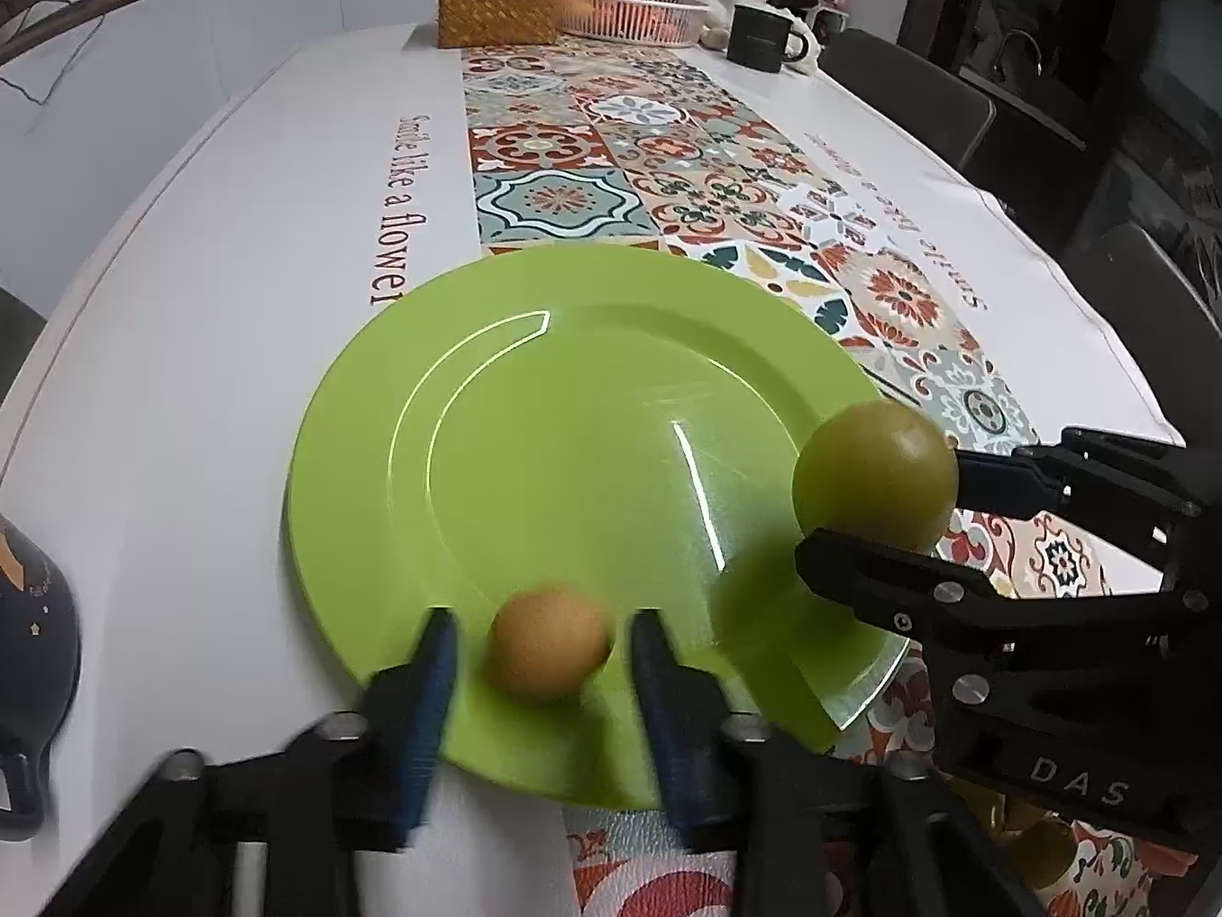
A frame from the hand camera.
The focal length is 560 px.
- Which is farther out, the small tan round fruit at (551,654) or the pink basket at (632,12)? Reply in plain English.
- Looking at the small tan round fruit at (551,654) and the pink basket at (632,12), the one further back is the pink basket.
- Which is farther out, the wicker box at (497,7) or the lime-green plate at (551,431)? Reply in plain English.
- Looking at the wicker box at (497,7) and the lime-green plate at (551,431), the one further back is the wicker box.
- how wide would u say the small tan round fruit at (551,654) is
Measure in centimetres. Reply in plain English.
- The small tan round fruit at (551,654) is approximately 2.8 cm in width.
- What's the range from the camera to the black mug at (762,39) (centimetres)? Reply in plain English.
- Relative to the camera, the black mug at (762,39) sits at a depth of 54.3 cm.
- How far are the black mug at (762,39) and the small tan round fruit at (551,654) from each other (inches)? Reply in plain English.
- The estimated distance from the small tan round fruit at (551,654) to the black mug at (762,39) is 33.1 in.
